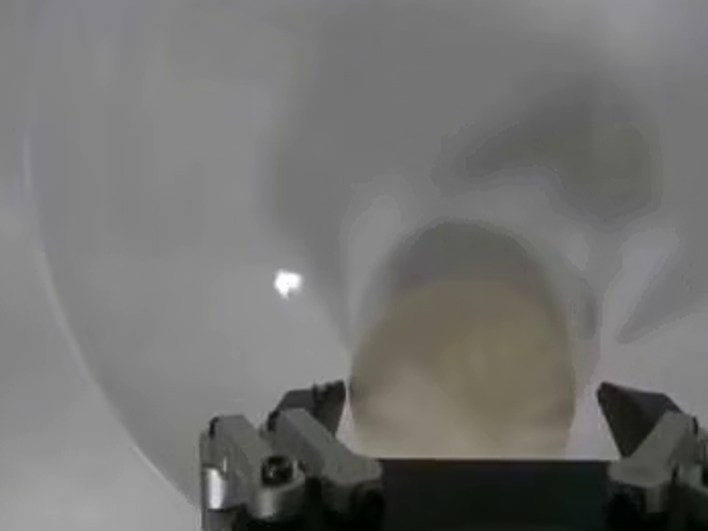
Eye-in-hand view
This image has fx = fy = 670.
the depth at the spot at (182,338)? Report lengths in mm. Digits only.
257
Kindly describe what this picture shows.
The picture shows a blurry, rounded beige object on a glossy, pale, dish-like surface, with the dark and metallic jaws of a gripper at the bottom edge.
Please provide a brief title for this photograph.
Gripper Above a Rounded Beige Object
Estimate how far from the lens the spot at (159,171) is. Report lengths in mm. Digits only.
247
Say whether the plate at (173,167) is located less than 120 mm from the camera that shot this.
nope
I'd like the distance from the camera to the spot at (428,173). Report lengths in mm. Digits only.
240
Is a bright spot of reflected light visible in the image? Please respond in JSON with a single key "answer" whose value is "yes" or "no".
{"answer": "yes"}
